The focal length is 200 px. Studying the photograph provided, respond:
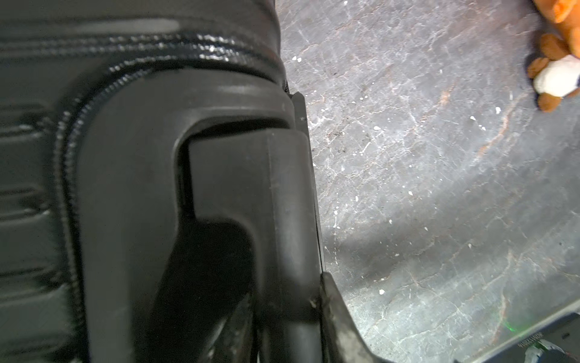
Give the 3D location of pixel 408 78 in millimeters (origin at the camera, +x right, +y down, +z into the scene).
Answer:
(180, -136, 305)

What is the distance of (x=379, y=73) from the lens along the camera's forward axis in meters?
0.300

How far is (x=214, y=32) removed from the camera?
6.3cm

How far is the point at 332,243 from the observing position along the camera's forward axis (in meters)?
0.291

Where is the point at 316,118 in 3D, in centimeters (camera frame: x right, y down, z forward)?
(3.9, -7.6, 28.8)

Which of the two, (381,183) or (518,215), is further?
(518,215)

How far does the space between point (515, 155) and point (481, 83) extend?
4.80 inches

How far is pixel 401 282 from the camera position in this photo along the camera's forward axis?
0.303 m

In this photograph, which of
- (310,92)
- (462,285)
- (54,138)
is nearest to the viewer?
(54,138)

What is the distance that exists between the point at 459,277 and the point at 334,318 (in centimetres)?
36.5

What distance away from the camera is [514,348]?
1.043ft

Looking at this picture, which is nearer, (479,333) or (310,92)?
(310,92)

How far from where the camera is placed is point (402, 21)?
304 millimetres

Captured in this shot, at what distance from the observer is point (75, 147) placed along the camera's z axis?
0.063 metres

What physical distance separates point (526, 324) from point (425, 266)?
20.2 cm

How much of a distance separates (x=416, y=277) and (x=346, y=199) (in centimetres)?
15.7

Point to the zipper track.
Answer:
[67, 150]

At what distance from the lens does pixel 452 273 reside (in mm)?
312
